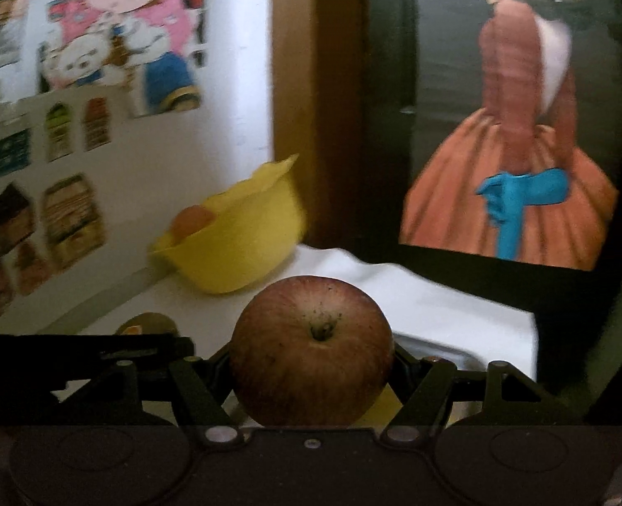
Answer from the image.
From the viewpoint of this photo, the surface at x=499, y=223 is 0.63 m away.
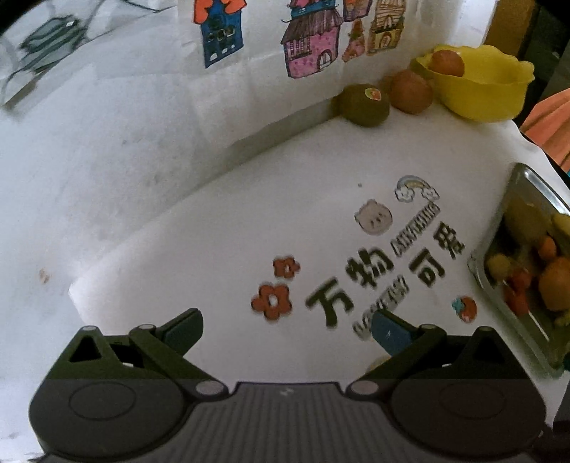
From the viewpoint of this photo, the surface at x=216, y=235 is 0.23 m away.
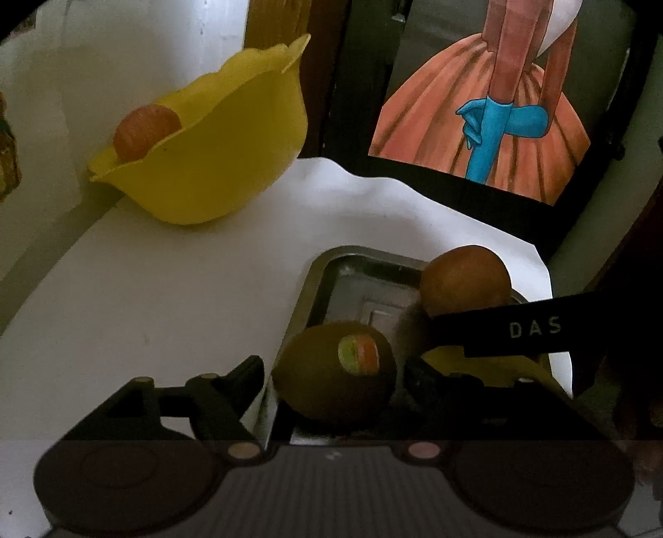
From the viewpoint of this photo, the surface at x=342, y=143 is 0.60 m away.
